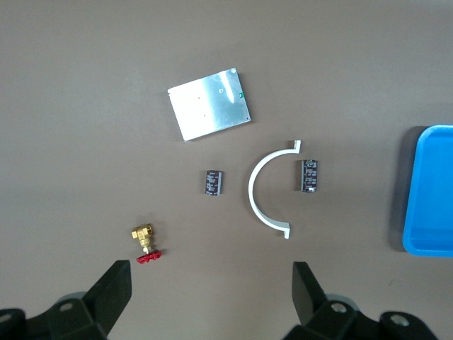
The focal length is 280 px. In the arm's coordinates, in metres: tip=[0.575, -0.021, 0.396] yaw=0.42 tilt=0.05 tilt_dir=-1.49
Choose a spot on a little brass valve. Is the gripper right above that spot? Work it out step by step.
Little brass valve: pixel (144, 242)
Where the gripper would land: (227, 176)
Error right in the picture ≈ -0.175 m
Error up in the picture ≈ -0.131 m
Picture right, in the arm's axes = (cos(yaw), sin(yaw)) = (cos(0.42), sin(0.42)) = (0.913, 0.408)
Picture up, in the arm's axes = (-sin(yaw), cos(yaw)) = (-0.408, 0.913)
Move = error right · picture right + error up · picture up = -0.175 · (0.913, 0.408) + (-0.131) · (-0.408, 0.913) = (-0.106, -0.191) m
New position = tip + move = (0.575, -0.021) + (-0.106, -0.191) = (0.469, -0.212) m
Distance to move = √((-0.106)² + (-0.191)²) = 0.218 m
Lined up (within 0.02 m)? 0.218 ≥ 0.02, so no
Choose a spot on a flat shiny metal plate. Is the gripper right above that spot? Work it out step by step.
Flat shiny metal plate: pixel (209, 103)
Where the gripper would land: (227, 176)
Error right in the picture ≈ -0.027 m
Error up in the picture ≈ 0.143 m
Picture right, in the arm's axes = (cos(yaw), sin(yaw)) = (cos(0.42), sin(0.42)) = (0.913, 0.408)
Picture up, in the arm's axes = (-sin(yaw), cos(yaw)) = (-0.408, 0.913)
Move = error right · picture right + error up · picture up = -0.027 · (0.913, 0.408) + 0.143 · (-0.408, 0.913) = (-0.083, 0.120) m
New position = tip + move = (0.575, -0.021) + (-0.083, 0.120) = (0.492, 0.099) m
Distance to move = √((-0.083)² + 0.120²) = 0.146 m
Lined up (within 0.02 m)? 0.146 ≥ 0.02, so no
